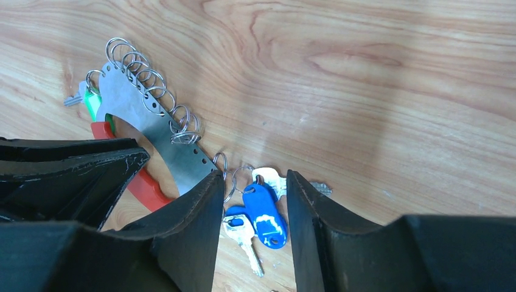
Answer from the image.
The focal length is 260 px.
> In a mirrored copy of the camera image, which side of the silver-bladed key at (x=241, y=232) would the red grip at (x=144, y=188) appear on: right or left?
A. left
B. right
B. right
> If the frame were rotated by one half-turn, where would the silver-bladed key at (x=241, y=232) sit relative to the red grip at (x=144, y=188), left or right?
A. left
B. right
A. left
